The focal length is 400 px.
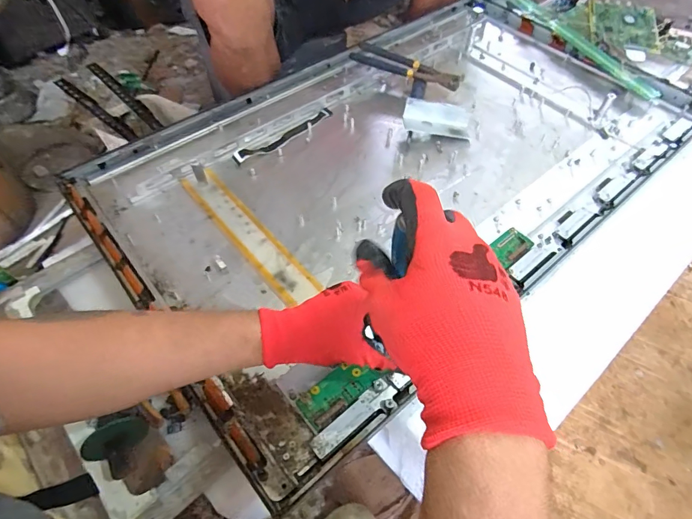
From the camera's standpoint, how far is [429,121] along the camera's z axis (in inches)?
28.83

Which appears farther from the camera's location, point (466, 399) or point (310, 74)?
point (310, 74)

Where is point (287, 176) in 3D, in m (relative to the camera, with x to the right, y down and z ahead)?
(-0.098, -0.137, 0.682)

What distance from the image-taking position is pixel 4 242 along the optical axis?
944 mm

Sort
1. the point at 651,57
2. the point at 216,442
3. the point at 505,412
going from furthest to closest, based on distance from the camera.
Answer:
the point at 651,57
the point at 216,442
the point at 505,412

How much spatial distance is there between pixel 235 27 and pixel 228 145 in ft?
0.593

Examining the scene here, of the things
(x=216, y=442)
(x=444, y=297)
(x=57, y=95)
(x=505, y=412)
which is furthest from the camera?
(x=57, y=95)

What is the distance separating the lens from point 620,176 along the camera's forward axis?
66.1 cm

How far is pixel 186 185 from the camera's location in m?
0.649

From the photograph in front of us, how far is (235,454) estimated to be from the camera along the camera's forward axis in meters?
0.411

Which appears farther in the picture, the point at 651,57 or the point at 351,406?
the point at 651,57

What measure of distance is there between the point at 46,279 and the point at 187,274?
219 millimetres

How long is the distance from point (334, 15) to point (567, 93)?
585 millimetres

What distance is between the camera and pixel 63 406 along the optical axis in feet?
1.029

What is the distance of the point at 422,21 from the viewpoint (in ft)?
3.129

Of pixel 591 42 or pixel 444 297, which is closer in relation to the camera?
pixel 444 297

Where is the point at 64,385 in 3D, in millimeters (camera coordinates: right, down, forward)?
(-218, 99, 310)

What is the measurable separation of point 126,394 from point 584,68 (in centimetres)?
100.8

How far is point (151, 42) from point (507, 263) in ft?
5.026

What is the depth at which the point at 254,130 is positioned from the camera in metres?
0.715

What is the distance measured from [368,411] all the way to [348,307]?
143 millimetres

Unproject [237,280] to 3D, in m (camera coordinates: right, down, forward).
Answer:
(-0.149, 0.030, 0.553)

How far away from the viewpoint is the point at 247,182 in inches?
26.29
